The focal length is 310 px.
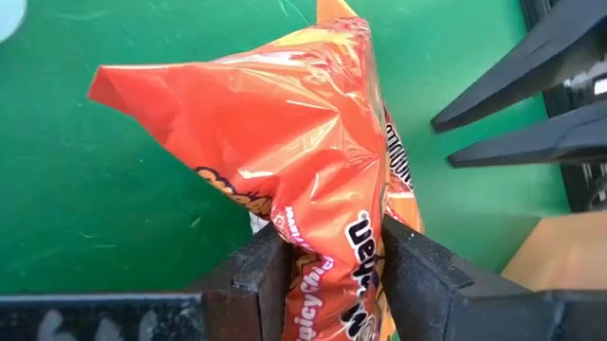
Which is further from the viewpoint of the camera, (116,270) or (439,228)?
(439,228)

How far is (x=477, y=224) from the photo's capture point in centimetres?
21.5

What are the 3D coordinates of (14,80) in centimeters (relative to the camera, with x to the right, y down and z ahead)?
(-8.9, -2.9, 9.3)

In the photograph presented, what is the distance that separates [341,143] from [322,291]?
39 millimetres

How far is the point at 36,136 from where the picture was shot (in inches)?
3.68

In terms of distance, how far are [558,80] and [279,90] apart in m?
0.119

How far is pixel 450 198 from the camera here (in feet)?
0.660

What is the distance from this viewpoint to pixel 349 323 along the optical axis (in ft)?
0.276

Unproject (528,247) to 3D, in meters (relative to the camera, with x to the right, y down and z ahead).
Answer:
(0.177, 0.059, 0.241)

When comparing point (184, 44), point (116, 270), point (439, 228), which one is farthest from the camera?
point (439, 228)

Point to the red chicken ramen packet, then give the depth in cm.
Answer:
(285, 142), 7.5 cm

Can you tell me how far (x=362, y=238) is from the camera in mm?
79

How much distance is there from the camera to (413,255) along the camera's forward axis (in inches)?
2.88

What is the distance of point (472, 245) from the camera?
21.0 centimetres

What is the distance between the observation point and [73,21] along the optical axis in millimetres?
102

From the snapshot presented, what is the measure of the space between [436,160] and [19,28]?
0.205 m

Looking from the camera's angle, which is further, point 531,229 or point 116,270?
point 531,229

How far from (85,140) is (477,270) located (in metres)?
0.119
